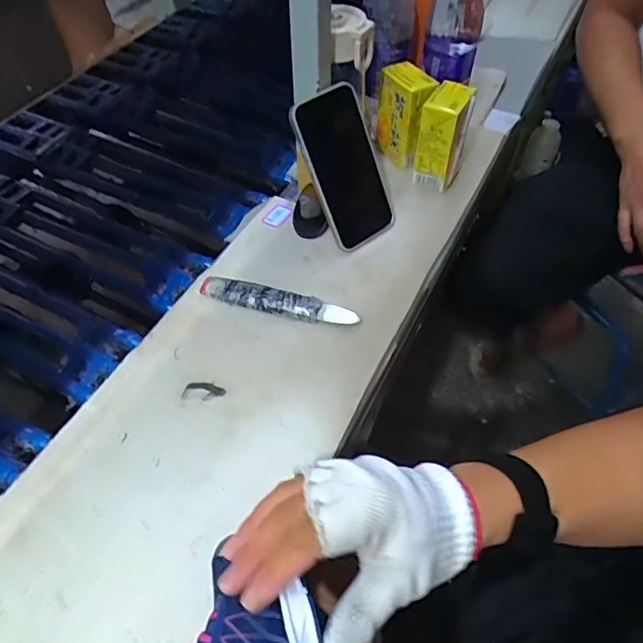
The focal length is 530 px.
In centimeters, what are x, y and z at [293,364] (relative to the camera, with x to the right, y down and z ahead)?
(-2.7, 4.1, 50.3)

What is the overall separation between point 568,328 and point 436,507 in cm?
103.7

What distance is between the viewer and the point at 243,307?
53.5 cm

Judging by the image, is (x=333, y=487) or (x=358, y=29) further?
(x=358, y=29)

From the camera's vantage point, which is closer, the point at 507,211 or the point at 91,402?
the point at 91,402

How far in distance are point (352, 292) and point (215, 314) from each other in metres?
0.143

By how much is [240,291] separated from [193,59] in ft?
2.238

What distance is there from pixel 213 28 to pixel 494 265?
756mm

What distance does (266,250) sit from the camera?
578 millimetres

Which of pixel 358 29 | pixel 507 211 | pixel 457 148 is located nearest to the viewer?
pixel 358 29

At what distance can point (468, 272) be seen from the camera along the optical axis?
799 mm

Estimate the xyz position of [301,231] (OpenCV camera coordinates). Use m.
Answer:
(-0.023, -0.103, 0.603)

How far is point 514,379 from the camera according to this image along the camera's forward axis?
1.315m

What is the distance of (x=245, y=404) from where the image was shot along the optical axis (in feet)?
1.563

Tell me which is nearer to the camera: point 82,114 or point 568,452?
point 568,452

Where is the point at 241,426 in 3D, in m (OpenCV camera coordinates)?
(-0.070, 0.093, 0.465)

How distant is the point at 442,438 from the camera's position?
1254 millimetres

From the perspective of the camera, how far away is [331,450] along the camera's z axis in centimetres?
45.3

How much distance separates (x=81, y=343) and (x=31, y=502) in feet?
0.708

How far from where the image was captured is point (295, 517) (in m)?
0.316

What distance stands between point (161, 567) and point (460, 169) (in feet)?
1.818

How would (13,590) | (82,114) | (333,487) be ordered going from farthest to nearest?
(82,114) > (13,590) > (333,487)

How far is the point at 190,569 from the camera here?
1.304 ft
